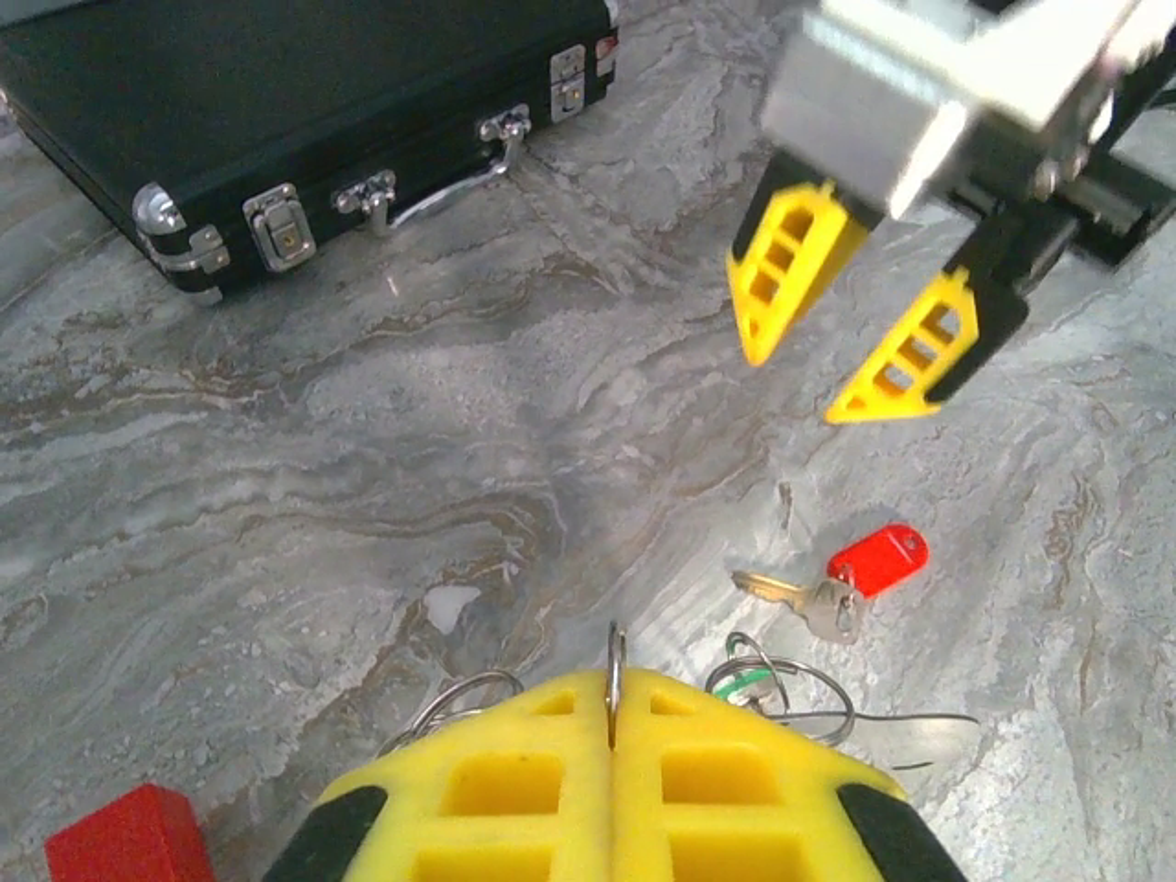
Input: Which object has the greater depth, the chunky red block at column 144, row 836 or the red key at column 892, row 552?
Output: red key
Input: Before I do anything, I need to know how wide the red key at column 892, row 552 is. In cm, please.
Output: 2.1
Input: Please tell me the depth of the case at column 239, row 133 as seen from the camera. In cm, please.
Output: 33.6
